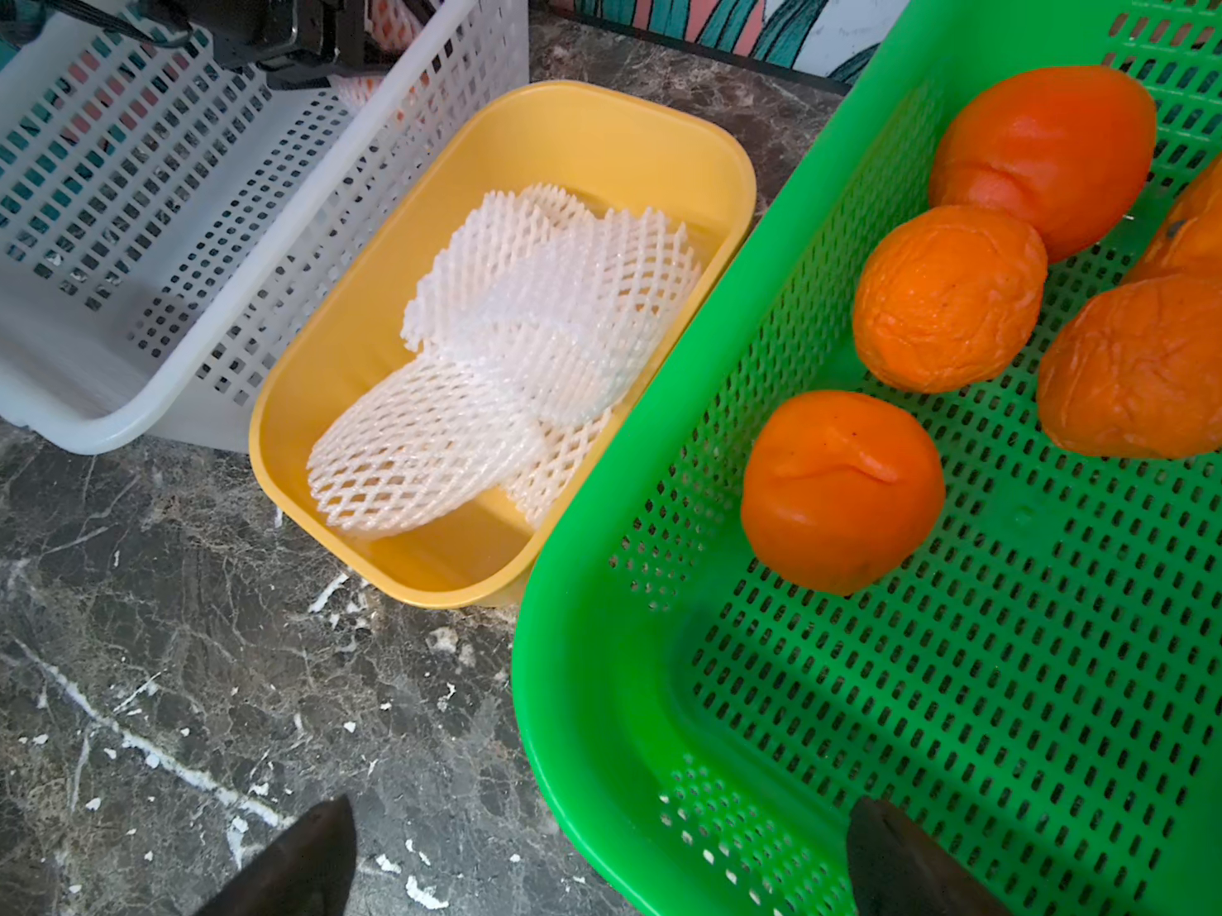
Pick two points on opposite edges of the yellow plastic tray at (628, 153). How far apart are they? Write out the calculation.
True size ≈ 24.4 cm
Opposite edges: (346, 563), (636, 99)
Apparent size = sqrt((636 - 346)^2 + (563 - 99)^2) = 547 px
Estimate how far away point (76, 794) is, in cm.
29.0
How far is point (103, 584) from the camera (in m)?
0.329
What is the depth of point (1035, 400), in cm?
24.1
